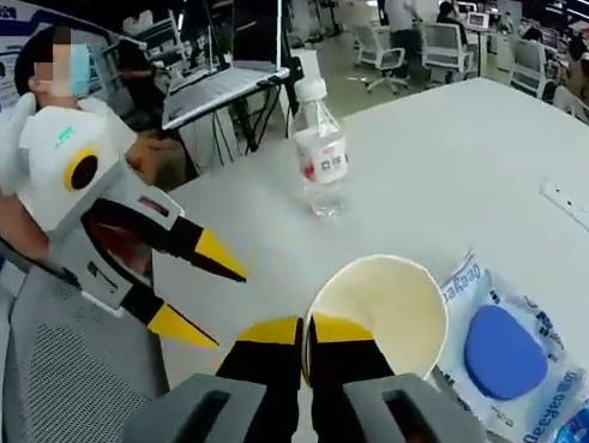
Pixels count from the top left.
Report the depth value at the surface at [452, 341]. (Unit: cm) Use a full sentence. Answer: The distance from the camera to the surface at [452, 341] comes out to 17.4 cm.
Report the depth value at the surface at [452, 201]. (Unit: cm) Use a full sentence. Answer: The distance from the camera to the surface at [452, 201] comes out to 29.8 cm.
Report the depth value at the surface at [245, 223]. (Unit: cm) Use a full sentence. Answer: The distance from the camera to the surface at [245, 223] comes out to 35.8 cm.
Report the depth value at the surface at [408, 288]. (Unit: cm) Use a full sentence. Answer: The distance from the camera to the surface at [408, 288] comes out to 11.3 cm.
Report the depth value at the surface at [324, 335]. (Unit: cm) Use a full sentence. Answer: The distance from the camera to the surface at [324, 335] comes out to 8.7 cm.
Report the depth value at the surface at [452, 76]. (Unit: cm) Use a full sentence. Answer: The distance from the camera to the surface at [452, 76] comes out to 220.4 cm.
